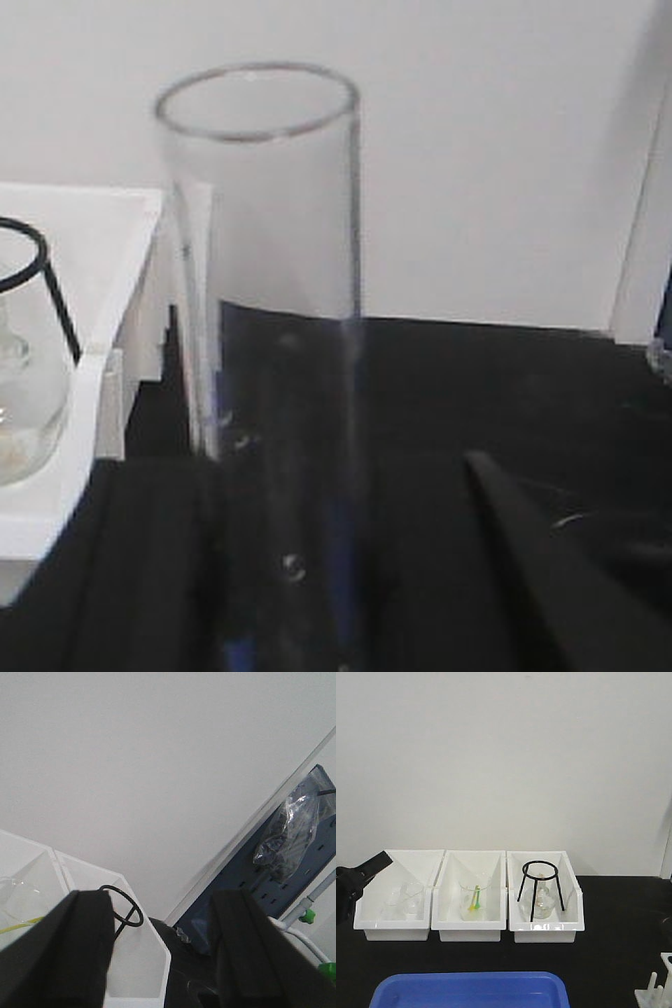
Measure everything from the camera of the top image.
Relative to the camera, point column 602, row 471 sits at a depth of 56.1 cm.
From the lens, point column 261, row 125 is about 9.7 cm away.
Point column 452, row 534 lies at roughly 10.3 cm from the camera.
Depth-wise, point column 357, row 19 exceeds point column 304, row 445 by 47.3 cm.
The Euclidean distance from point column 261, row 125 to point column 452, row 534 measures 4.5 cm.
